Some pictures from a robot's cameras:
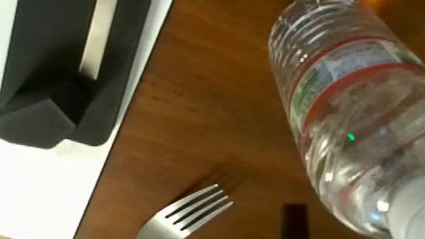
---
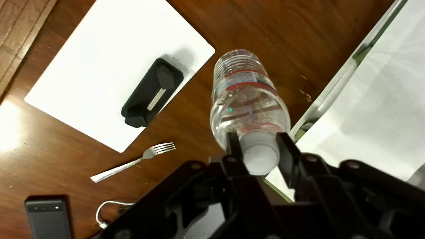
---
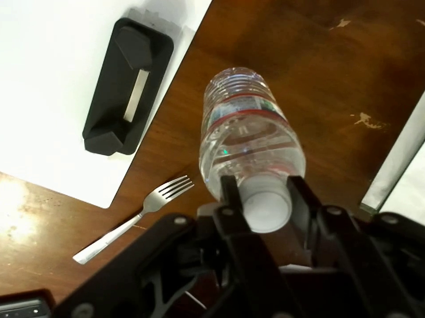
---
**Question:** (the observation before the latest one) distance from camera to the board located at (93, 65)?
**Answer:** about 0.43 m

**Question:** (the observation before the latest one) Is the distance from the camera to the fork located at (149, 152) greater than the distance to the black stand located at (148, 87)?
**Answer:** yes

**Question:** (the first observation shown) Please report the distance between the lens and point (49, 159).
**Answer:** about 0.36 m

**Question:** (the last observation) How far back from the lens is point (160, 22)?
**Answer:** about 0.33 m

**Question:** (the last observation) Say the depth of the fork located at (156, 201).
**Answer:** about 0.42 m

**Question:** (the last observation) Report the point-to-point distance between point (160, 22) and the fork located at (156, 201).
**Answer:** about 0.21 m

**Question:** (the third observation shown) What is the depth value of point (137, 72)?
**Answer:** about 0.33 m

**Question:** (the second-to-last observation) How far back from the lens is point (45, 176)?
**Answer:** about 0.52 m

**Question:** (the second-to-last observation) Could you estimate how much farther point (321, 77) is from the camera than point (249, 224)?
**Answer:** about 0.49 m

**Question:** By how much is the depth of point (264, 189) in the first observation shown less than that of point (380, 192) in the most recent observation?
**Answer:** 0.07 m

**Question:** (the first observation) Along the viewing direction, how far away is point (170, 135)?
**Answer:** about 0.36 m

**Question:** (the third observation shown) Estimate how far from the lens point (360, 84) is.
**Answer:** about 0.39 m

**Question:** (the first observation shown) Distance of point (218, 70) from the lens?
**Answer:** about 0.35 m

